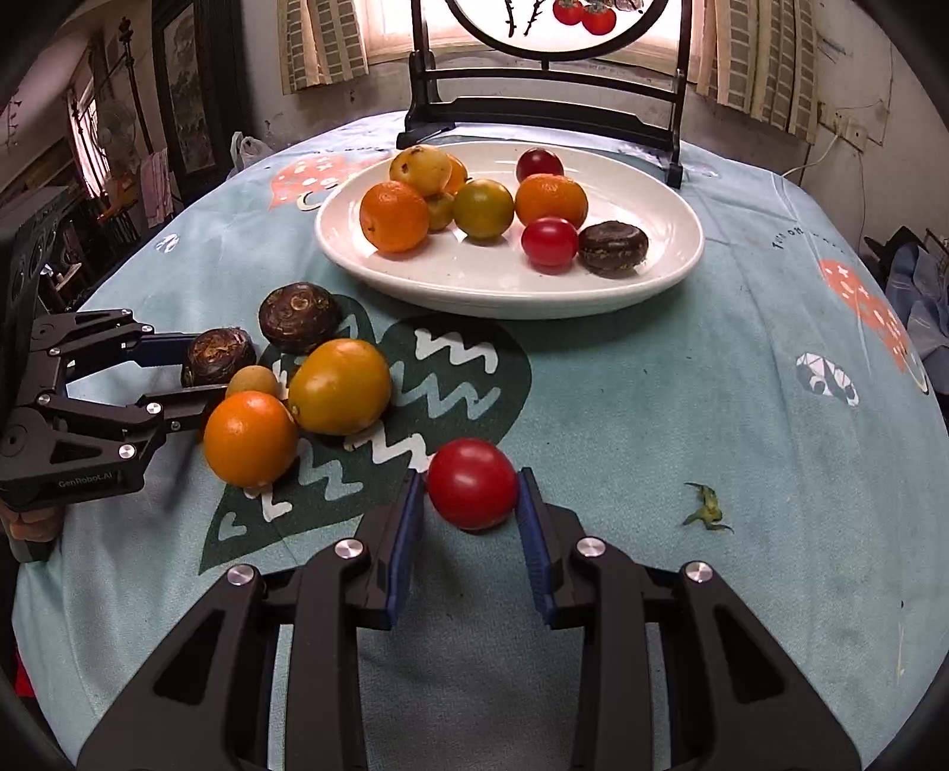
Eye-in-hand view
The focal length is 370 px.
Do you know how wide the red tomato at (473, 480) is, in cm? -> 2.9 cm
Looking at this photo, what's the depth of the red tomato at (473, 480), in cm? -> 10.7 cm
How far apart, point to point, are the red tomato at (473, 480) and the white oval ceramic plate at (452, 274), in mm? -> 127 mm
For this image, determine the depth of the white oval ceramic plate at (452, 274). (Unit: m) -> 0.195 m
